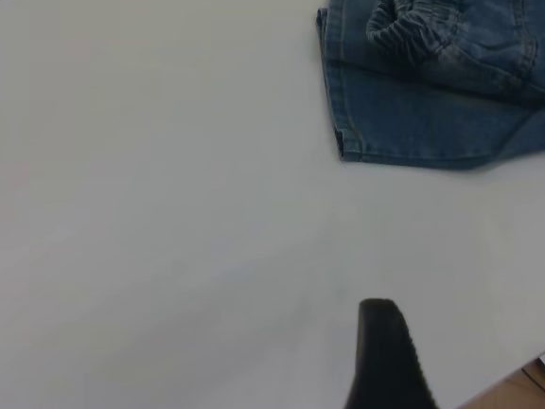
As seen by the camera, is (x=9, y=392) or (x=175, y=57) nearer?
(x=9, y=392)

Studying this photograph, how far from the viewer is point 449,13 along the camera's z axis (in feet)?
1.741

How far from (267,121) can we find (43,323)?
257 millimetres

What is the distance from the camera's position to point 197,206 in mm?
491

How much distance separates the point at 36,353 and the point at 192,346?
0.112 meters

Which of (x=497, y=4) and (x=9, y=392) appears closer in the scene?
(x=9, y=392)

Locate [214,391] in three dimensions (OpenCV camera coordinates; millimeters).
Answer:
(-41, 132, 410)

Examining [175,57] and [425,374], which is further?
[175,57]

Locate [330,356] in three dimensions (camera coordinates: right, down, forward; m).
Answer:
(0.042, 0.111, 0.422)

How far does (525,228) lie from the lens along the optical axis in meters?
0.482

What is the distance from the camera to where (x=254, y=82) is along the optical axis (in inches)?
22.28

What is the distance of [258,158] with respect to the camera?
518 millimetres

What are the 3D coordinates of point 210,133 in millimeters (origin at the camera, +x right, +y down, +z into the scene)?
(-57, -65, 532)

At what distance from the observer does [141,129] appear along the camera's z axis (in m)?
0.535

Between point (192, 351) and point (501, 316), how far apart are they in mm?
234

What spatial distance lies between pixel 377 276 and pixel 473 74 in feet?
0.670

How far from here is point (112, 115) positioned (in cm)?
54.4

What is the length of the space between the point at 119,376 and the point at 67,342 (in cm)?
4.9

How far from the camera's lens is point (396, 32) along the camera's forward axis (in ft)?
1.664

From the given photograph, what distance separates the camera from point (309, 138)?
53.0 centimetres

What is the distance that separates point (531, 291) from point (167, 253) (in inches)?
11.33
